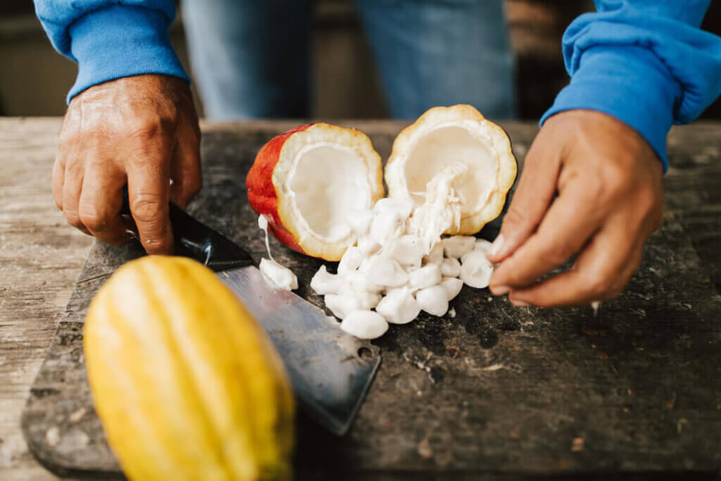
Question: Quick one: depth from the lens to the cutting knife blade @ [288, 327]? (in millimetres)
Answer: That's 431 millimetres.

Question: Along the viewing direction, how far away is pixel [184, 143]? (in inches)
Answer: About 19.2 inches.

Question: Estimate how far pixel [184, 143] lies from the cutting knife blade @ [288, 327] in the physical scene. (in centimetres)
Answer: My estimate is 16.7 centimetres.

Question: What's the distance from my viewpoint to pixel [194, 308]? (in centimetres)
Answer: Its depth is about 32.5 centimetres.

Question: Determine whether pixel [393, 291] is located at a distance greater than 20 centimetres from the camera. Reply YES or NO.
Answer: YES

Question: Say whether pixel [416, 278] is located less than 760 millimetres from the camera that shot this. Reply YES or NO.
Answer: YES

